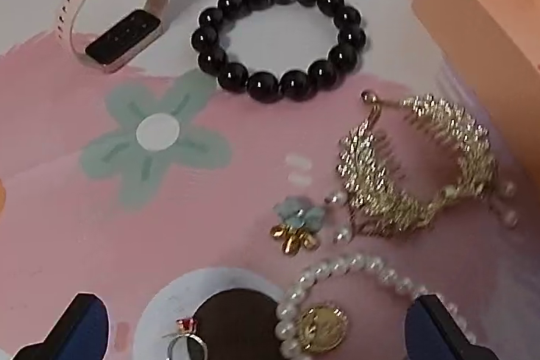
1. For the sentence 'the watch is ___ than the round gold scalloped pendant', which word would give a wrong statement, smaller or bigger?
[A] bigger [B] smaller
[B] smaller
2. A tool is carried from the round gold scalloped pendant straight over to the watch. Does it head left or right in the picture?
[A] right [B] left
[B] left
3. Moving rightward in the image from the round gold scalloped pendant, is the gripper heading away from or toward the watch?
[A] toward [B] away from
[B] away from
4. Should the robot plan a wider path for the watch than for the round gold scalloped pendant?
[A] yes [B] no
[A] yes
